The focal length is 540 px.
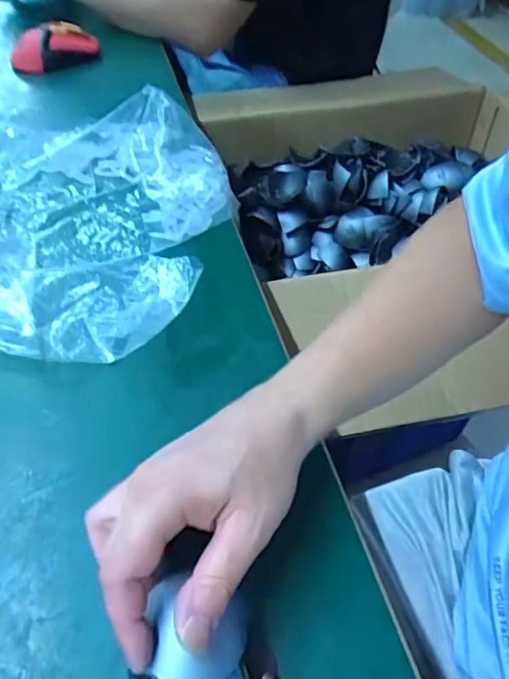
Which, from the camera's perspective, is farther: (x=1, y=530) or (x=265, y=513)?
(x=1, y=530)

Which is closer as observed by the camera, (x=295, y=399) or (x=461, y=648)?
(x=295, y=399)

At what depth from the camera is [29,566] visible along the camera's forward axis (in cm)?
31.8

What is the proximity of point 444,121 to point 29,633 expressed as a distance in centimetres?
88.1

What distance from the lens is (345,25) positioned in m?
1.007

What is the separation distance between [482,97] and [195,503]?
0.825 meters

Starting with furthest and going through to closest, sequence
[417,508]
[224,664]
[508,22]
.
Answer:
[508,22] > [417,508] > [224,664]

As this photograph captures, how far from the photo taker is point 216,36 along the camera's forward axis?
37.86 inches

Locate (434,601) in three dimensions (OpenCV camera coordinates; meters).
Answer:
(0.137, 0.200, 0.403)

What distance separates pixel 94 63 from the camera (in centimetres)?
83.6

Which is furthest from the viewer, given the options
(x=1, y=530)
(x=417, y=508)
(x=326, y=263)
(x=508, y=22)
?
(x=508, y=22)

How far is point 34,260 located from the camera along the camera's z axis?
492mm

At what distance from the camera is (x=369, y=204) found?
2.660 ft

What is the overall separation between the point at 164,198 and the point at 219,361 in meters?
0.216

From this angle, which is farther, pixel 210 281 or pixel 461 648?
pixel 210 281

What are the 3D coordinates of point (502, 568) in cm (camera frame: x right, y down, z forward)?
(15.4, 14.3, 33.0)

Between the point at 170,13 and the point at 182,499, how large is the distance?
2.838 ft

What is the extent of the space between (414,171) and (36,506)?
72.2 centimetres

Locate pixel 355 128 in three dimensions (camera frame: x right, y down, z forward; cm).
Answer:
(15.9, -33.0, 86.8)

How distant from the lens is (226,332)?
446 millimetres

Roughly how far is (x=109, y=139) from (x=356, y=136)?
399mm

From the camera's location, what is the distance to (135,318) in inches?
17.05

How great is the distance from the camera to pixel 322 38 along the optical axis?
1030 mm
